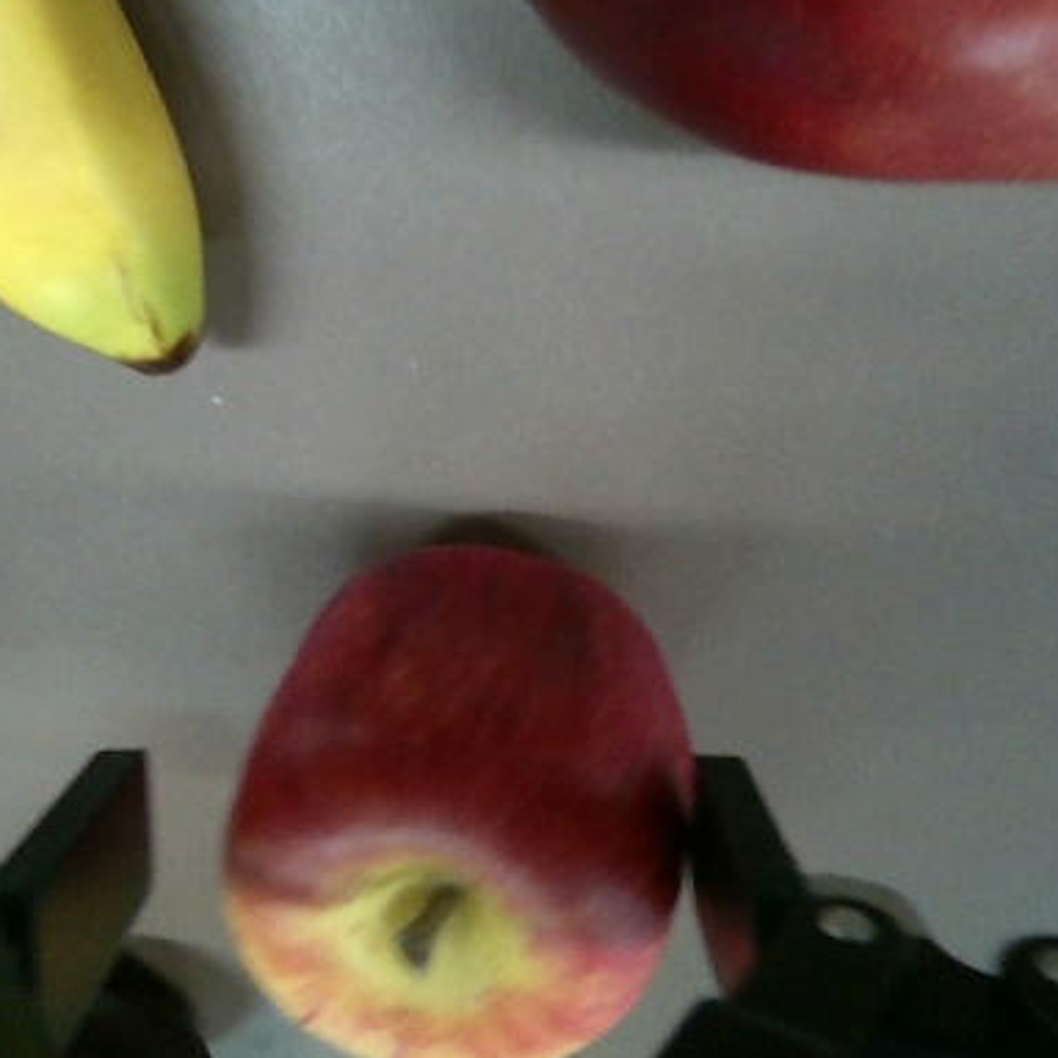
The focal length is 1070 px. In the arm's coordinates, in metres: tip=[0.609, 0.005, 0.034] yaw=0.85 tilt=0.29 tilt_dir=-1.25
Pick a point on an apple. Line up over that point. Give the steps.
Apple: pixel (454, 827)
Spot straight below the gripper: (416, 825)
Error right in the image ~ 0.011 m
Error up in the image ~ 0.021 m
Image right, in the arm's axes = (cos(yaw), sin(yaw)) = (cos(0.85), sin(0.85)) = (0.660, 0.751)
Image up, in the arm's axes = (-sin(yaw), cos(yaw)) = (-0.751, 0.660)
Move = error right * image right + error up * image up = 0.011 * (0.660, 0.751) + 0.021 * (-0.751, 0.660) = (-0.009, 0.022) m
New position = tip + move = (0.609, 0.005) + (-0.009, 0.022) = (0.600, 0.027) m
Distance to move = sqrt((-0.009)**2 + 0.022**2) = 0.024 m
Lined up before the move (within 0.02 m)? 0.024 >= 0.02, so no
